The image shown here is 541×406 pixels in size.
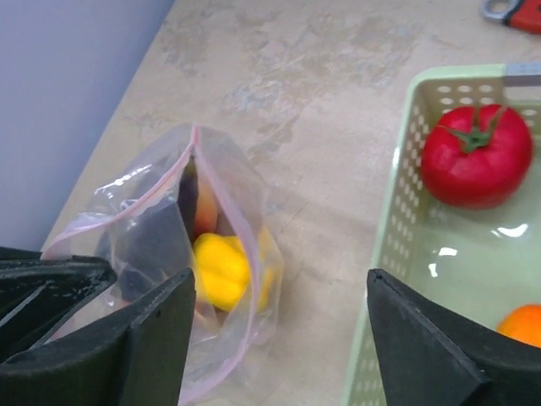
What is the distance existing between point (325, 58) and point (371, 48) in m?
0.05

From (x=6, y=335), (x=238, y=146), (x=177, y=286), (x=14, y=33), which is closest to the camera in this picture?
(x=177, y=286)

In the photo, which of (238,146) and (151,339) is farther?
(238,146)

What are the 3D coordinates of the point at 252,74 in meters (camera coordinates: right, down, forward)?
(-0.021, -0.156, 0.518)

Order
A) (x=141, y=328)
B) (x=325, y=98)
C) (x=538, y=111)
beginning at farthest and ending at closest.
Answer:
(x=325, y=98) → (x=538, y=111) → (x=141, y=328)

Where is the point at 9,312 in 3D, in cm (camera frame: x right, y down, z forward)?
(-12.9, 5.4, 21.0)

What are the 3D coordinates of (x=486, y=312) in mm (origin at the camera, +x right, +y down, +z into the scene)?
(166, 84, 316)

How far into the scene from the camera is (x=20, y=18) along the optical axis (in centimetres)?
53.0

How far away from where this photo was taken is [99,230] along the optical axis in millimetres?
220

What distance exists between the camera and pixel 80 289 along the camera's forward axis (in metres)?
0.23

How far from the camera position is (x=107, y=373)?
0.252 feet

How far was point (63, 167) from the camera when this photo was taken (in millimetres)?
626

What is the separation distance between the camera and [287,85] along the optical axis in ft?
1.59

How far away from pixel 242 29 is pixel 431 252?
1.228ft

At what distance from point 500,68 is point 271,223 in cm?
24.6

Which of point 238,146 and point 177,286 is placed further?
point 238,146

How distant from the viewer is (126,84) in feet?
2.16

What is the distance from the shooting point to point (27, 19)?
53.5cm

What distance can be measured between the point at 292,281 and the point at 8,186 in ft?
1.40

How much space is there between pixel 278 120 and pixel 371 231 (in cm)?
17.1

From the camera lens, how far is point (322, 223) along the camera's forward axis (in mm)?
410

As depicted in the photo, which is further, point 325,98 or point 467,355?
point 325,98

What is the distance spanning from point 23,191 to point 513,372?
2.165 ft
